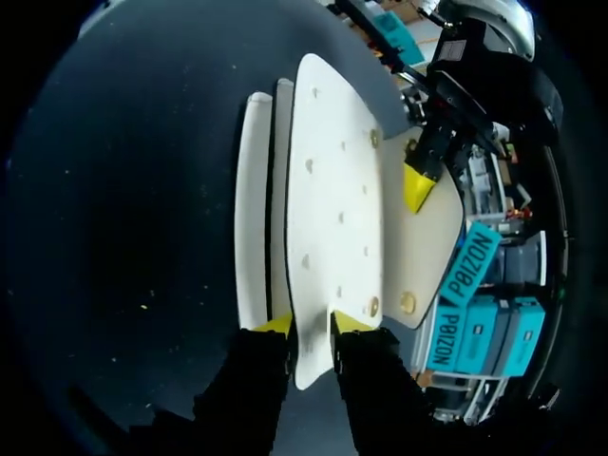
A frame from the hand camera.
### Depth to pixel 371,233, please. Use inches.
It's 6.4 in away.

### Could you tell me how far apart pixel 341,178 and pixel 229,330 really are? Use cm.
~12.6 cm

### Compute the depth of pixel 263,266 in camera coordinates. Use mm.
Roughly 140 mm from the viewpoint.

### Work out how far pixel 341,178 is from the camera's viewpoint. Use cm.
Maybe 12.3 cm.

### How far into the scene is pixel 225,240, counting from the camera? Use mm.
It's 122 mm away.

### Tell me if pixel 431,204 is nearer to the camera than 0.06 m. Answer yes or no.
No.

